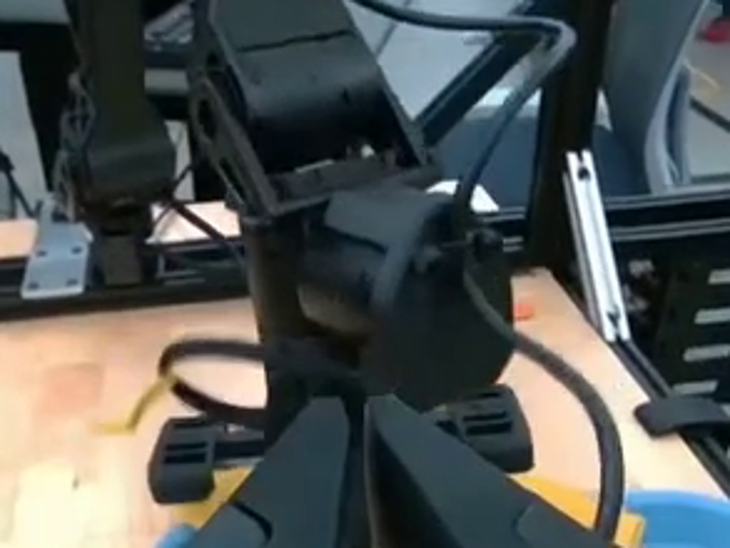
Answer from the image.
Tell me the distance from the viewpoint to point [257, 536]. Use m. Close to 0.067 m.
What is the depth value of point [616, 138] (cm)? Its depth is about 142.6 cm.
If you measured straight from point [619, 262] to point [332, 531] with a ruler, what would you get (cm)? Roughly 69.6 cm in a straight line.
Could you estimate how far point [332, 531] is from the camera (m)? Roughly 0.070 m.
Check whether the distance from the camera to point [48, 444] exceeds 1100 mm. no
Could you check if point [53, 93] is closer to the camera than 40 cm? no
